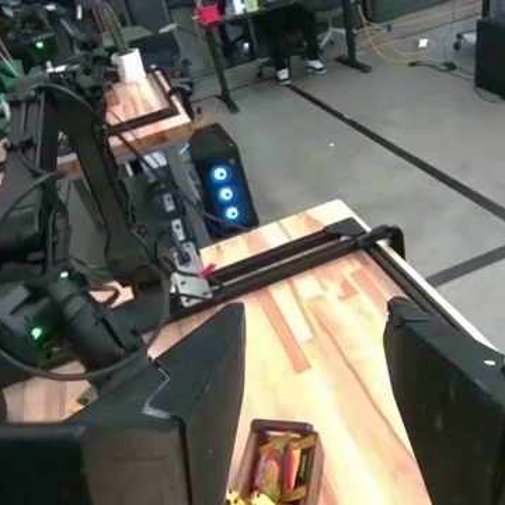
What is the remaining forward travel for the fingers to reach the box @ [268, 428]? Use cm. 31 cm ahead.
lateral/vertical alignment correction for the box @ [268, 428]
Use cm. The move is 2 cm to the left and 31 cm down.
